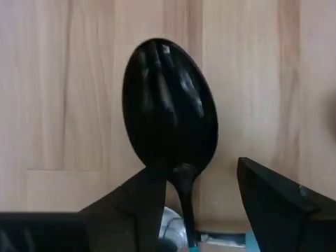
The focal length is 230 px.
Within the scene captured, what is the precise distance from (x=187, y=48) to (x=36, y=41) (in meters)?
0.085

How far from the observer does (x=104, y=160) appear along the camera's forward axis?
12.0 centimetres

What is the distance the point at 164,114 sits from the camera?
0.326 ft

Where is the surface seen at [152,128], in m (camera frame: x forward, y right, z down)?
(0.102, -0.007, 0.001)

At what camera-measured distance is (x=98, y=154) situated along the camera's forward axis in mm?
120

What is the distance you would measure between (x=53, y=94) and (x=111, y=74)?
34 millimetres

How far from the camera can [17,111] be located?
12.9 centimetres

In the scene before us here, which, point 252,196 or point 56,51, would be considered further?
point 56,51

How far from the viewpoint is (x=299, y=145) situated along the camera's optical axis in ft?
0.341

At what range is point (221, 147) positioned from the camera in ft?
0.361

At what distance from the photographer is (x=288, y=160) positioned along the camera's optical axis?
10.5 centimetres

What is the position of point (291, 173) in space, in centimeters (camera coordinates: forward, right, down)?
(10.4, 5.9, 2.3)

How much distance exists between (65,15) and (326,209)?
0.145 m

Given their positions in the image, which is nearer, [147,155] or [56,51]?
[147,155]

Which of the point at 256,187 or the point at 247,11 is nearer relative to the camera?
the point at 256,187

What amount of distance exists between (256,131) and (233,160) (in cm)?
1.8

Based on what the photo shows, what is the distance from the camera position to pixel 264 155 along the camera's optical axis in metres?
0.106
